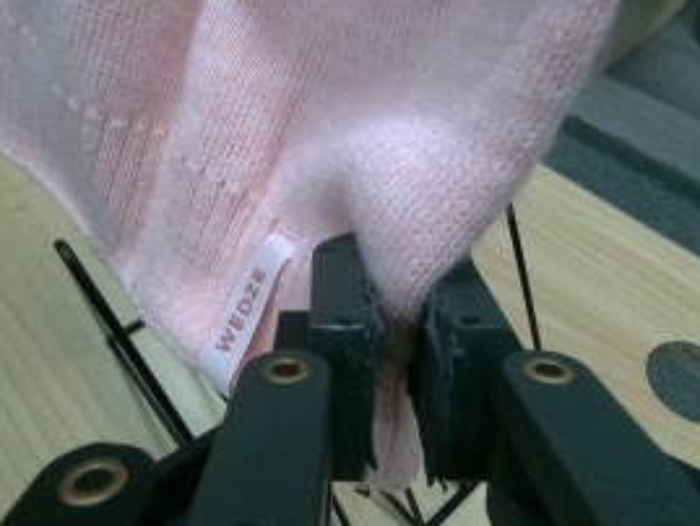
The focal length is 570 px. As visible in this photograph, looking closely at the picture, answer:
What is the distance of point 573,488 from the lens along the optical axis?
5.3 centimetres

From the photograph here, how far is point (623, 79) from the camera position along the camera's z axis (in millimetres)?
1438

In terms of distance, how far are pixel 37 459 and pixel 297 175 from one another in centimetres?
24.5

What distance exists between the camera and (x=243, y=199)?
0.463 feet

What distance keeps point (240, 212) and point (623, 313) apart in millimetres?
278

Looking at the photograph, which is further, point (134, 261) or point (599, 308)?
point (599, 308)

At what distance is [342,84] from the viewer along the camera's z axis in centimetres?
11.6

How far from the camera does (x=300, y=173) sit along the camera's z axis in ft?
0.418

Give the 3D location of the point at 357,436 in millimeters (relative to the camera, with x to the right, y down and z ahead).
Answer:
(1, 24, 80)

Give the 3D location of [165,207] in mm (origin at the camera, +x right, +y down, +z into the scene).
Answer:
(-50, -15, 153)

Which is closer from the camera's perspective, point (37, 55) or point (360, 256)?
point (360, 256)

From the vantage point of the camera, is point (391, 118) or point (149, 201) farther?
point (149, 201)

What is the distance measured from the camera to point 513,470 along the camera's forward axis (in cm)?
7.2

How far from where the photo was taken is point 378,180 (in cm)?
9.4

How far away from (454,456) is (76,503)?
0.049 metres

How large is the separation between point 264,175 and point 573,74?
0.080m

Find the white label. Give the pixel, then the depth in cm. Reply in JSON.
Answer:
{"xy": [245, 311], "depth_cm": 14.3}

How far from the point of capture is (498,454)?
76mm
